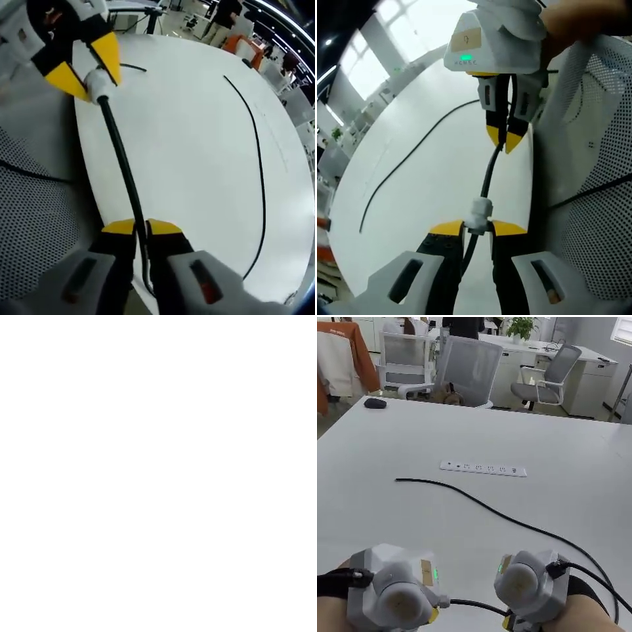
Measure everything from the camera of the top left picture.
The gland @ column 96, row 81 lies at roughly 3.3 inches from the camera.
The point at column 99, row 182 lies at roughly 6.9 inches from the camera.
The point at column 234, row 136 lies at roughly 11.3 inches from the camera.
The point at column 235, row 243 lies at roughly 7.7 inches from the camera.
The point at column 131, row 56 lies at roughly 12.2 inches from the camera.
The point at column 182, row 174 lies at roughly 8.5 inches from the camera.
